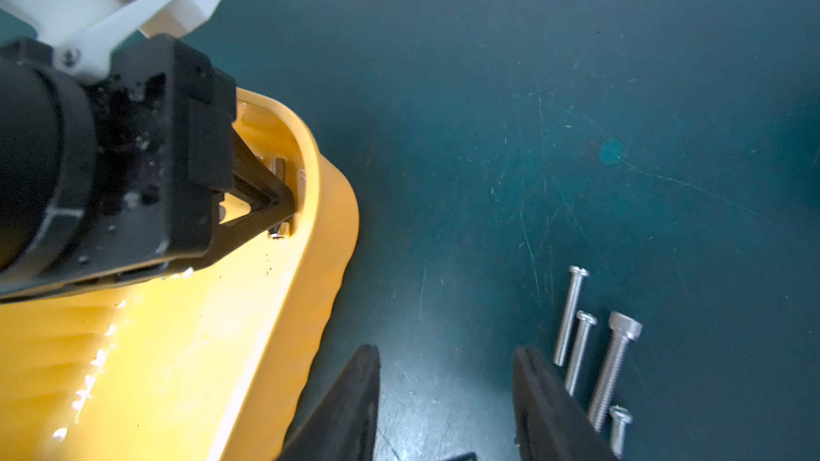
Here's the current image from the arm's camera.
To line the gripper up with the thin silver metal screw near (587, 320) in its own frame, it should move 0.074 metres to the right and 0.033 metres down.
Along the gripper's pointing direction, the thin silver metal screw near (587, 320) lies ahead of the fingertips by 0.048 metres.
